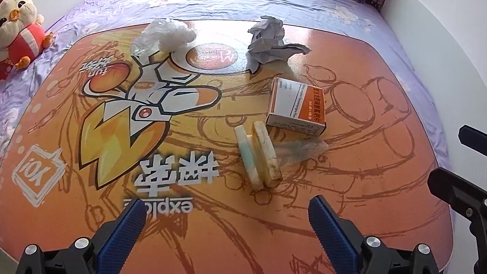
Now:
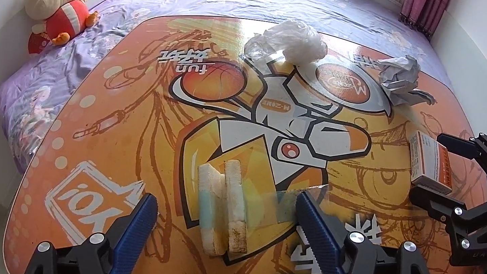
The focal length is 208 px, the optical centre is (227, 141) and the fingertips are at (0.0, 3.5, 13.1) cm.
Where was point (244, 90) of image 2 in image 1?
[125, 80]
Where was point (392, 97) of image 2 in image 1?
[259, 56]
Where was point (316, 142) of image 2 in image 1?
[167, 104]
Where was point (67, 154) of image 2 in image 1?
[24, 143]
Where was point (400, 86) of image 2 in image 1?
[256, 44]
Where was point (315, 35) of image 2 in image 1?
[176, 26]
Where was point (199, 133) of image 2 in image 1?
[93, 113]
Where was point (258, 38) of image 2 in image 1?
[135, 40]
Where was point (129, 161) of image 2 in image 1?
[56, 138]
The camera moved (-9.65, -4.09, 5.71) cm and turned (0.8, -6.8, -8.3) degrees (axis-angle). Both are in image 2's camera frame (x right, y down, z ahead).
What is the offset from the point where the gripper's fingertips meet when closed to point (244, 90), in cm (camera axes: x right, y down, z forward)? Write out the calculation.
Match in image 1: (125, 80)
Lens distortion: too large to triangulate
Estimated depth ≈ 17.3 cm
Right of the camera = (x - centre x) · depth / focal length = (244 - 227) · 17.3 / 208 = 1.4 cm
Down from the camera = (y - centre y) · depth / focal length = (90 - 141) · 17.3 / 208 = -4.2 cm
Offset = (right, down, depth) - fingertips = (1.4, -4.2, 17.3) - (0.0, 3.5, 13.1) = (1.4, -7.7, 4.2) cm
Between the fingers? no
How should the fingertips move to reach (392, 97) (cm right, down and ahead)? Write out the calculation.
Match in image 1: (259, 56)
Lens distortion: too large to triangulate
Estimated depth ≈ 16.0 cm
Right of the camera ≈ 16.8 cm
Down from the camera ≈ -4.5 cm
Offset = (right, down, depth) - fingertips = (16.8, -4.5, 16.0) - (0.0, 3.5, 13.1) = (16.8, -8.0, 2.9) cm
Between the fingers? no
